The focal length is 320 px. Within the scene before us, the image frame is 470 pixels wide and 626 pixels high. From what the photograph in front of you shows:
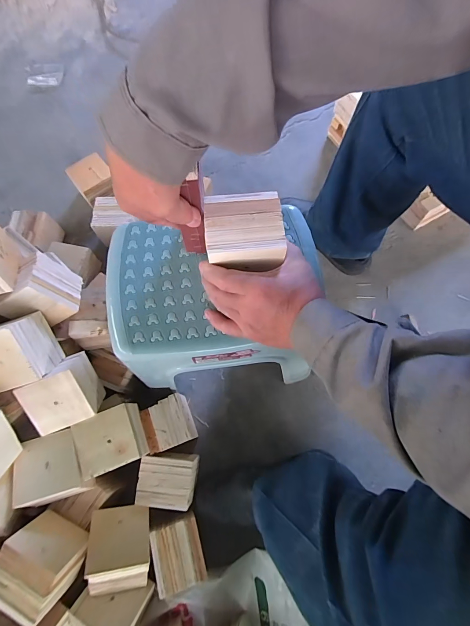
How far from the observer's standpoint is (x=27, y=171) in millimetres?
875

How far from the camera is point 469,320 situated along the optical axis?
2.350ft

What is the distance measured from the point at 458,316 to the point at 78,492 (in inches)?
33.82

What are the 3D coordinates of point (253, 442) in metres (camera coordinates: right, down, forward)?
(0.038, 0.264, 0.643)

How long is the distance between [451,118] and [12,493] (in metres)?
0.81

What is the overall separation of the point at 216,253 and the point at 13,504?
1.655ft

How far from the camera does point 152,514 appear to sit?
22.22 inches

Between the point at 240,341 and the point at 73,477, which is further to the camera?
the point at 73,477

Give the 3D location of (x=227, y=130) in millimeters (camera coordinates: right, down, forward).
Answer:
(-6, -143, 248)

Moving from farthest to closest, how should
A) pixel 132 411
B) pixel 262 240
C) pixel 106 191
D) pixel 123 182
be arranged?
pixel 106 191 > pixel 132 411 > pixel 262 240 > pixel 123 182

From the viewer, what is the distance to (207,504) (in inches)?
22.79

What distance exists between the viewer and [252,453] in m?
0.63

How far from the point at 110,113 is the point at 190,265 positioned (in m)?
0.22

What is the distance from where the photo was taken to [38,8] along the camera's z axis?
113.0 centimetres

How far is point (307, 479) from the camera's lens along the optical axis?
482mm

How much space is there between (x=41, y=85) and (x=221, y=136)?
1.13 m

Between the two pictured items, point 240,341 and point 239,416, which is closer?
point 240,341

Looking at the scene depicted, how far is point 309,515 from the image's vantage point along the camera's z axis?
408mm

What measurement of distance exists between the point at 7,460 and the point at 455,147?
753 mm

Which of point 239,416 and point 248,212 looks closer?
point 248,212

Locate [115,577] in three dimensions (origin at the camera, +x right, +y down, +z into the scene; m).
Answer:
(-0.192, 0.425, 0.509)

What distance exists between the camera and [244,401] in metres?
0.70

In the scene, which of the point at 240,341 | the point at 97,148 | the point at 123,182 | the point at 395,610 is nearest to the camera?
the point at 395,610
